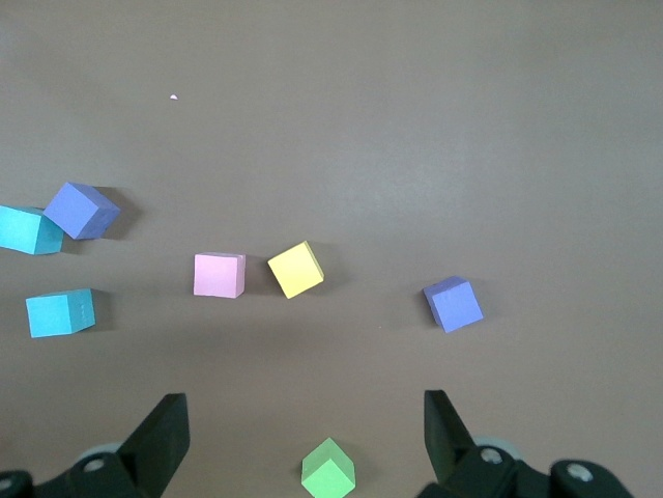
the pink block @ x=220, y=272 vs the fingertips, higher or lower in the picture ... Higher.
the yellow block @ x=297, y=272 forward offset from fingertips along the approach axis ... 41.4 cm.
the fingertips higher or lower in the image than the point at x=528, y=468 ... Higher.
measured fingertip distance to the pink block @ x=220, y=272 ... 44.1 cm.
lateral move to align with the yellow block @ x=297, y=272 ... 3.7 cm to the left.
